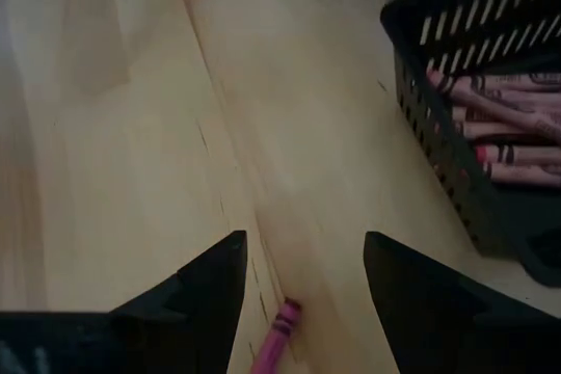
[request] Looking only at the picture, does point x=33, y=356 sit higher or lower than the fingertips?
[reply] lower
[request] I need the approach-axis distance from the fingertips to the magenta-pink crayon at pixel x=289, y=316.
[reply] ~1.9 cm
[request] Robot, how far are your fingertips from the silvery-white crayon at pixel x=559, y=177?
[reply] ~11.7 cm
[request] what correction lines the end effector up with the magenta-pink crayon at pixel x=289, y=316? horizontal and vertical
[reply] 0.6 cm left and 4.4 cm down
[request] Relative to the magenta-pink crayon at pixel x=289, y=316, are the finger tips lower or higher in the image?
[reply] higher
